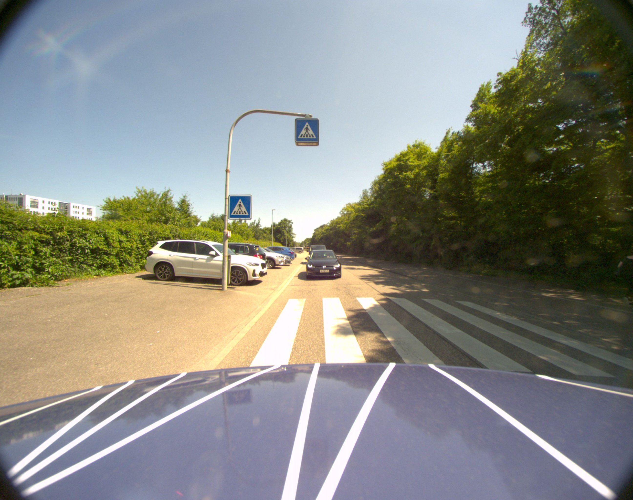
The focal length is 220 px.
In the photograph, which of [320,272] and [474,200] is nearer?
[320,272]

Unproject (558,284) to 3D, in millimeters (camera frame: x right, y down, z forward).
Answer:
(10557, 1417, 9757)

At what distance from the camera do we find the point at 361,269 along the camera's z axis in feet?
58.8

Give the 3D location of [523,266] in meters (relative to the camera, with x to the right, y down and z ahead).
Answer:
(10.77, 0.76, 11.63)

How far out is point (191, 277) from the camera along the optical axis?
27.8 ft

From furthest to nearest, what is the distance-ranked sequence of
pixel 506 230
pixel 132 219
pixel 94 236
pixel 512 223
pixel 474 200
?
1. pixel 474 200
2. pixel 132 219
3. pixel 506 230
4. pixel 512 223
5. pixel 94 236

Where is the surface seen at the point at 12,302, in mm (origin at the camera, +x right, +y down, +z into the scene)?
(-7457, 1209, 5434)

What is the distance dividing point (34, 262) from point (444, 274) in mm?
18635

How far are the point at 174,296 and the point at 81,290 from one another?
2852 millimetres

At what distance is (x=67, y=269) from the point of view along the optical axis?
7.38 metres

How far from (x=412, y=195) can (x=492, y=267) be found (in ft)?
29.8

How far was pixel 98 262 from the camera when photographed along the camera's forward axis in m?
8.52

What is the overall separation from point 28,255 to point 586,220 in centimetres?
1882

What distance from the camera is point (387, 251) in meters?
32.5

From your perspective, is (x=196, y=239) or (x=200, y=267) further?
(x=196, y=239)

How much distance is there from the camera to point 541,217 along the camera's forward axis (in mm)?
11325

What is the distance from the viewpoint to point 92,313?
4.98m

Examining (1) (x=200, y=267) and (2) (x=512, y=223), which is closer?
(1) (x=200, y=267)

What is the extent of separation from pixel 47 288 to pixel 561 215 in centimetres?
1867

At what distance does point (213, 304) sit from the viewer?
6.25 m

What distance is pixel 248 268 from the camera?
822cm

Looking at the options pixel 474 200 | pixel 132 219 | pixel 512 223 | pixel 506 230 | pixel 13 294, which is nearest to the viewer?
pixel 13 294

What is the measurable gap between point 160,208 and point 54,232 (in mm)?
8522
